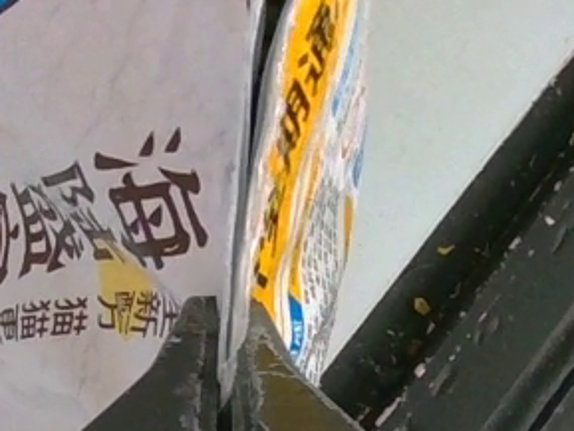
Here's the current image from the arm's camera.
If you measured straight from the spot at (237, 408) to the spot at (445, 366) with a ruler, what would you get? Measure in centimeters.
31.1

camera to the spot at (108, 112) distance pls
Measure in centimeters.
15.7

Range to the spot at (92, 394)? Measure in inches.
6.8

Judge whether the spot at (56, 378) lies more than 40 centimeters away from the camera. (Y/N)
N

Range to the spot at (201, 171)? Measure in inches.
5.5

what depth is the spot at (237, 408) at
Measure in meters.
0.097

